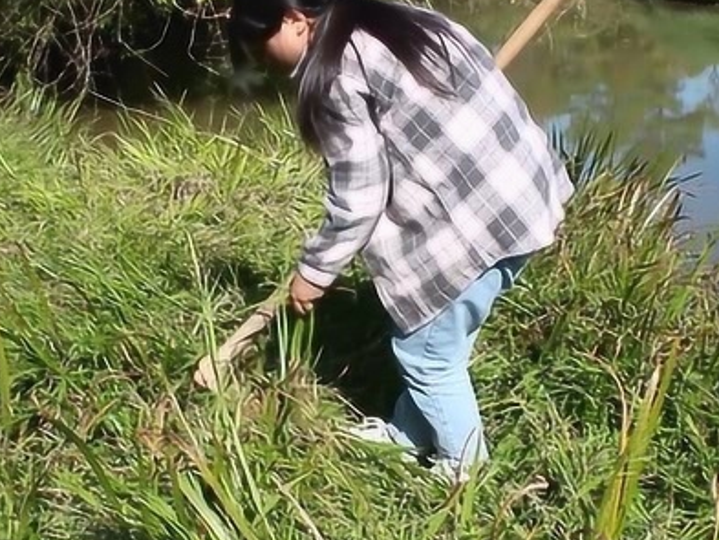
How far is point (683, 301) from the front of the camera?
3723 millimetres

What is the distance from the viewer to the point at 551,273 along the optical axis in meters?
3.95

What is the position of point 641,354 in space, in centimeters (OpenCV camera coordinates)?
(75, 22, 342)

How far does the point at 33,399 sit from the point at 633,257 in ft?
6.30

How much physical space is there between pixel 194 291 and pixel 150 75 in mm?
6827

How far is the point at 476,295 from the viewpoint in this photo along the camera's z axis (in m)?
2.64

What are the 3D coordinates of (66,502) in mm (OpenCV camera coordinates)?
(-626, 497, 2757)

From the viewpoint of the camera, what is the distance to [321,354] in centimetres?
348

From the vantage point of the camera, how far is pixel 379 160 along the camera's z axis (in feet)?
8.36

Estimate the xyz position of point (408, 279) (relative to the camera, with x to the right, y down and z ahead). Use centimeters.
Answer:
(10, 2, 264)

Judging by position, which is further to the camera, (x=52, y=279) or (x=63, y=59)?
(x=63, y=59)

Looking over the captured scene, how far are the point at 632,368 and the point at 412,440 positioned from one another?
736mm

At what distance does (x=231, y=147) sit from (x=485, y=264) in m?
3.39

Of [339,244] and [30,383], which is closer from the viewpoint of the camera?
[339,244]

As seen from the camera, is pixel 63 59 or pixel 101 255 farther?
pixel 63 59

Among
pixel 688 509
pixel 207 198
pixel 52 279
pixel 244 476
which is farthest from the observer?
pixel 207 198

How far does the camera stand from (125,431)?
119 inches

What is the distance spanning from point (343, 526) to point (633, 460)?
0.59m

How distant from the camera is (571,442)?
3.01m

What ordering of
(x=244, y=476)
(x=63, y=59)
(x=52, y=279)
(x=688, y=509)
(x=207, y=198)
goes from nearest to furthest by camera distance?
(x=244, y=476) → (x=688, y=509) → (x=52, y=279) → (x=207, y=198) → (x=63, y=59)

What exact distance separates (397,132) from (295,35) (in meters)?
0.28

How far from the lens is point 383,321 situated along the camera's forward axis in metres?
3.65

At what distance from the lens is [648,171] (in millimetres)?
5372
